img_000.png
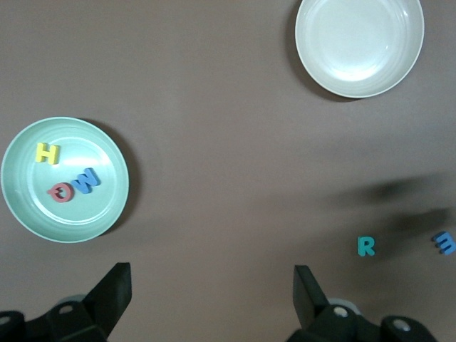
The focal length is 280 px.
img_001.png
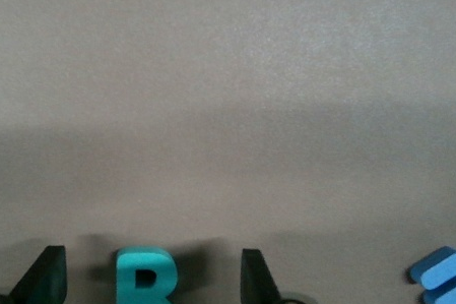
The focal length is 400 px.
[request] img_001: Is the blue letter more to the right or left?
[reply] left
